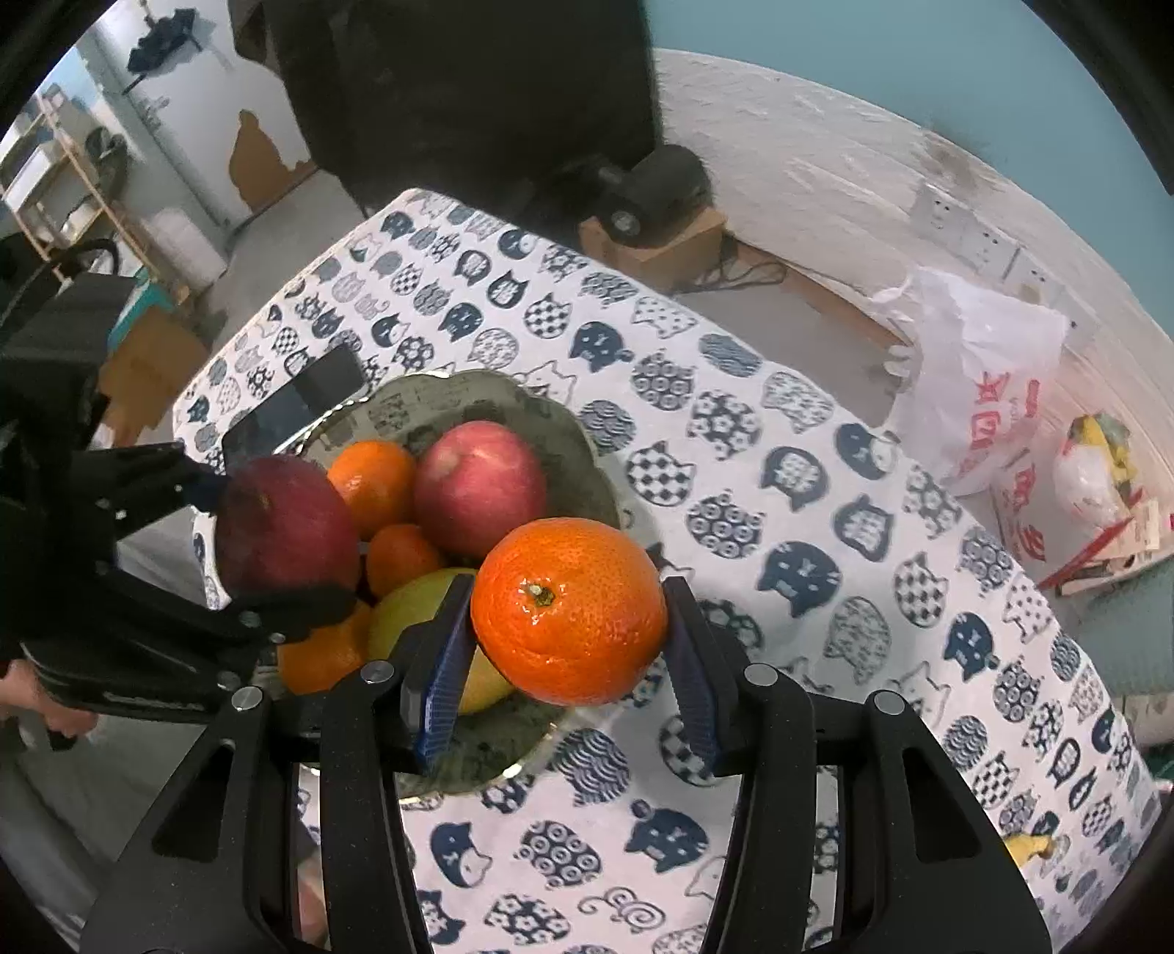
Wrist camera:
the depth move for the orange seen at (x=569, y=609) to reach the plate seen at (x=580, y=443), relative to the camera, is farther
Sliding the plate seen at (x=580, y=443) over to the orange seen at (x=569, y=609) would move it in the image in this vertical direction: down.
